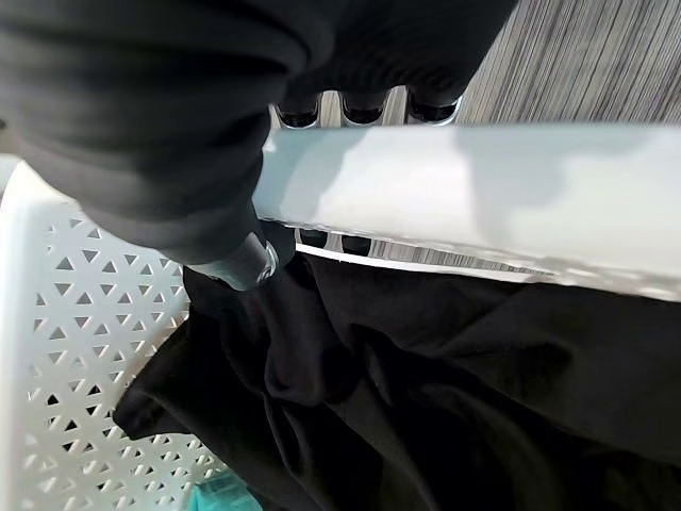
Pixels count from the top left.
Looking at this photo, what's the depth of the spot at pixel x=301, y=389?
15.8cm
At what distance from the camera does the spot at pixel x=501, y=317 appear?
12.8cm
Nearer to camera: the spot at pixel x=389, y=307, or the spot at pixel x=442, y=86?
the spot at pixel x=442, y=86
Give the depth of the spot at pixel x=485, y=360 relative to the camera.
13.6cm
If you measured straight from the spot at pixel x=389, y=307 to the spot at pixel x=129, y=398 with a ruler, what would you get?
14.9cm
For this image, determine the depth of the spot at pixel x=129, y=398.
18.2cm
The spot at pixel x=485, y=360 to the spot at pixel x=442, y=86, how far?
10.3cm
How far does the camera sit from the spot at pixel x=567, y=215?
6.0cm
